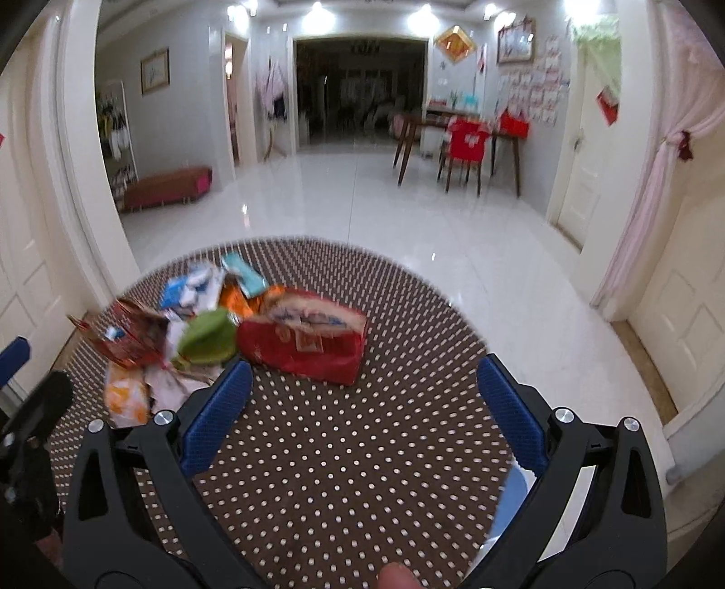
In this image, the depth of point <238, 172> is roughly 11 feet.
The estimated distance from point <280, 218> to point <238, 172> is 6 feet.
In camera coordinates, point <447, 216> has a depth of 7 feet.
The distance from the camera to point <339, 219> is 7 feet.
Judging by eye, point <340, 45> is 12 feet from the camera.
The depth of point <521, 84> is 7 feet.
The depth of point <413, 130> is 9 feet.
